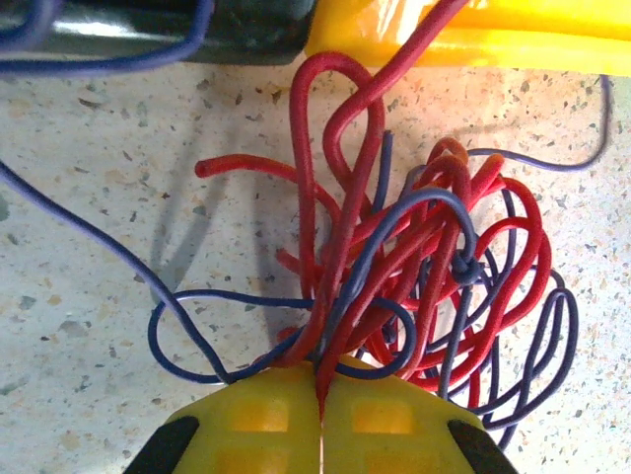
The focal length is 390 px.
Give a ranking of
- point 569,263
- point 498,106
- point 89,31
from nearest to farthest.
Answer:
point 89,31, point 498,106, point 569,263

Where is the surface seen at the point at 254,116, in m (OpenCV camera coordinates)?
(-0.014, -0.028, 0.090)

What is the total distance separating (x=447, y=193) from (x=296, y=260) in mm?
42

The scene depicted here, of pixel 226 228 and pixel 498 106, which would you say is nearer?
pixel 226 228

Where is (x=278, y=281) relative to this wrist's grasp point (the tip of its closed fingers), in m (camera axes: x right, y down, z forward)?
(-0.011, -0.023, 0.004)

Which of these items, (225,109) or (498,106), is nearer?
(225,109)

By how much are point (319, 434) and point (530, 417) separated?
0.116 metres

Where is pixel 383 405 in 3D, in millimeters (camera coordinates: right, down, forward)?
(12, 31, 70)

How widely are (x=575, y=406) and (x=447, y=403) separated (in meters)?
0.117

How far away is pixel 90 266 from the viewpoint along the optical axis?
8.1 cm

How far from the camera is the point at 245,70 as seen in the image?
0.287ft

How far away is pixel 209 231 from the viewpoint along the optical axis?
0.089 metres

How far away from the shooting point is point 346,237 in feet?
0.235

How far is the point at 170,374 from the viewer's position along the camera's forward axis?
0.296 feet

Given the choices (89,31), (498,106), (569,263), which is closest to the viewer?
(89,31)

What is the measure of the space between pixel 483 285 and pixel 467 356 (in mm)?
30

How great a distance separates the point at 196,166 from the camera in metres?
0.085

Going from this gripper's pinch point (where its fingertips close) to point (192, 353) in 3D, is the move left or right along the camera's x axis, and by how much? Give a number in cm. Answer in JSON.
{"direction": "left", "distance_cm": 3.1}

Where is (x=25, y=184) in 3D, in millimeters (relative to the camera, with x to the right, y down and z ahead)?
(-57, -10, 75)

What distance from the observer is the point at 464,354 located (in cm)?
10.3

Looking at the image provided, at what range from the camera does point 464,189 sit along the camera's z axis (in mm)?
78

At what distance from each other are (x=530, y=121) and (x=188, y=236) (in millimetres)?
109

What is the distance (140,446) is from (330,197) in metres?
0.075

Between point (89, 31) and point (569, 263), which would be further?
point (569, 263)

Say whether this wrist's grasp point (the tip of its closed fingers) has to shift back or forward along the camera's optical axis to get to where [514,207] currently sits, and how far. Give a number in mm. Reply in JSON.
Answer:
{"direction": "forward", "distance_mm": 26}

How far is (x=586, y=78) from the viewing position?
127 millimetres

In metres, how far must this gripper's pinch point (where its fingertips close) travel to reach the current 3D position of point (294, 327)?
0.014
